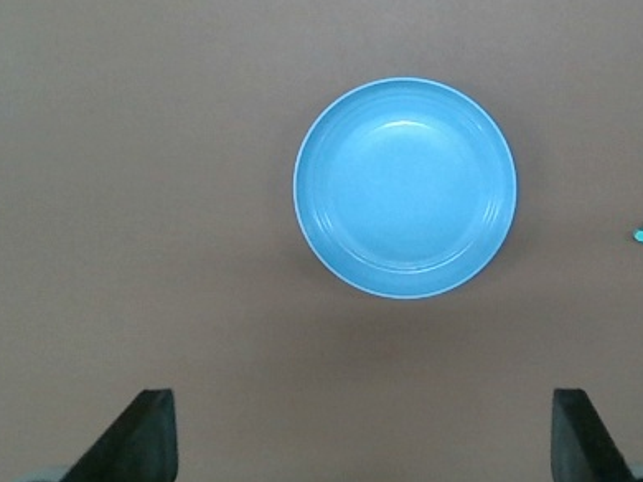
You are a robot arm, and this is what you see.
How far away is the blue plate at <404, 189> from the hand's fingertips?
About 42.3 cm.
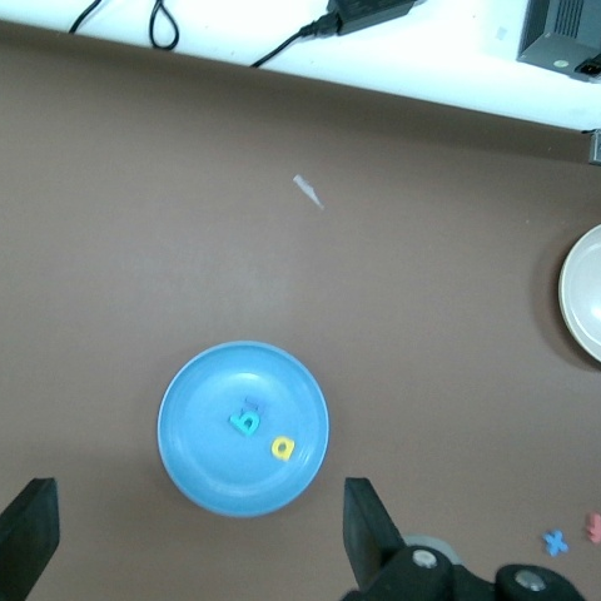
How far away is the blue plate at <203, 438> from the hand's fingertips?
About 42.0 cm.
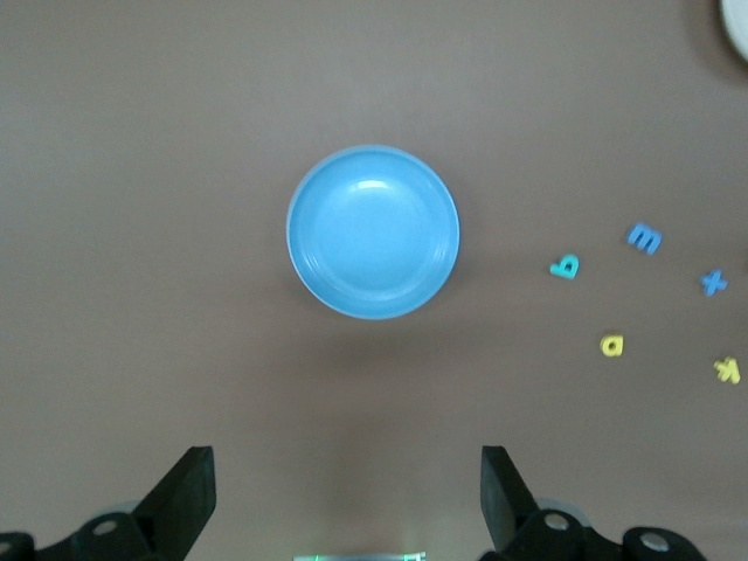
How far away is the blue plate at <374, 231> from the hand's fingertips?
About 39.3 cm.
